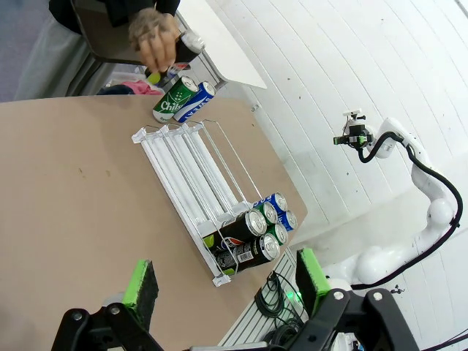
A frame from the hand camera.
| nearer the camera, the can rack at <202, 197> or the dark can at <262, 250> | dark can |
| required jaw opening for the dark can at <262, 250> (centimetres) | 4.8 |
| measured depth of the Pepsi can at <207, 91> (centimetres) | 63.4 |
